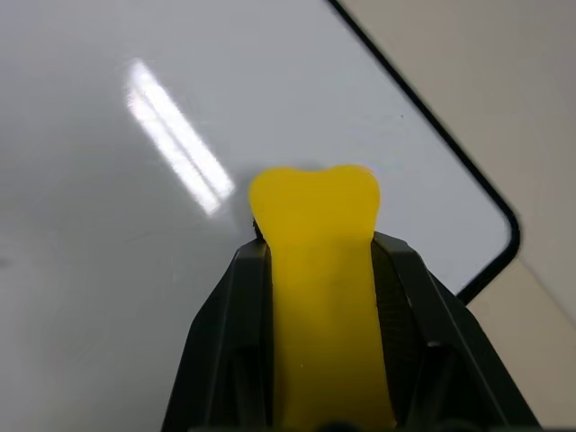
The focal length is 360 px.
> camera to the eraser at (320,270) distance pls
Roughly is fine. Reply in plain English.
From where the picture was taken, the eraser at (320,270) is about 9 centimetres away.
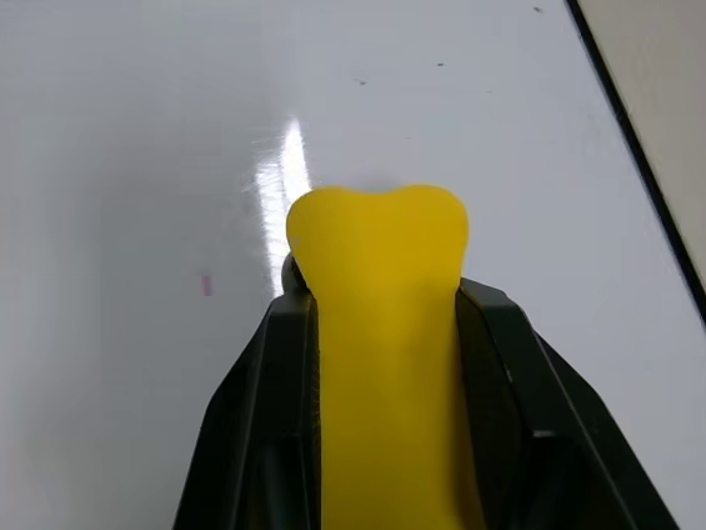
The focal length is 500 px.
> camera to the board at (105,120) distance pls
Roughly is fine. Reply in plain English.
From where the picture was taken, the board at (105,120) is about 11 centimetres away.
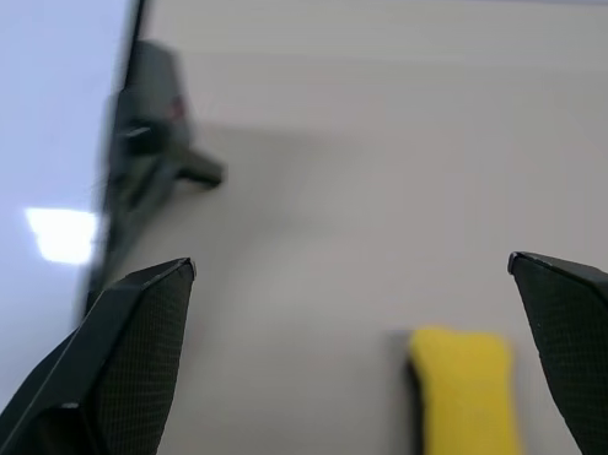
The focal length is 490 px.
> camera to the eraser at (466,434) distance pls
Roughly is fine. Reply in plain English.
From where the picture was taken, the eraser at (466,434) is about 19 centimetres away.
